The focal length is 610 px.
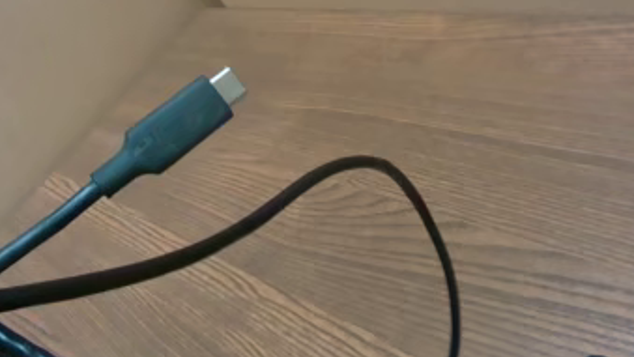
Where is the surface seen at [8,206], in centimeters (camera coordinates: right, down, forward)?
(-47.1, 4.3, 90.1)

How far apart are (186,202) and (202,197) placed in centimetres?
2.4

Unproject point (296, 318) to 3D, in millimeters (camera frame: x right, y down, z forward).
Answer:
(-18, 120, 525)

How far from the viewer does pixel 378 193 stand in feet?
1.889

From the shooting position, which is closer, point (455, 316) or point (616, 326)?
point (616, 326)

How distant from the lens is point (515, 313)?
442 millimetres

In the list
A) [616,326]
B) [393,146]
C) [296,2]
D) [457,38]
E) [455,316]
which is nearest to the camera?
[616,326]

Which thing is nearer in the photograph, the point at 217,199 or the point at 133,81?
the point at 217,199

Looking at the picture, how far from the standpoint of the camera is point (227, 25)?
963 millimetres

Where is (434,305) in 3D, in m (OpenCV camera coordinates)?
(0.089, 0.097, 0.474)

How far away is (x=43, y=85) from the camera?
90.5cm

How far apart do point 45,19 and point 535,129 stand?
28.39 inches

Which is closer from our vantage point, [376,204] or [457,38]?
[376,204]

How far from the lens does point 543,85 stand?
568 millimetres

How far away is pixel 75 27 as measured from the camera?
3.024 ft

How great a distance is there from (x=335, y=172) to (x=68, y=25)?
21.63 inches

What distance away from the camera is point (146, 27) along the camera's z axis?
3.282ft

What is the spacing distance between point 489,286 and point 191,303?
0.940 feet

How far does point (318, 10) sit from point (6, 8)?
0.452 meters

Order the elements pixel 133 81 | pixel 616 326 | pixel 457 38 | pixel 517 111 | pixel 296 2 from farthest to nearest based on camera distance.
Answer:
pixel 133 81 → pixel 296 2 → pixel 457 38 → pixel 517 111 → pixel 616 326

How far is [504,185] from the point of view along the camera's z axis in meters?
0.515

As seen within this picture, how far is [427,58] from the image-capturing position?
2.203 feet

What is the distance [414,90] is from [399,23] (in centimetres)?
13.3
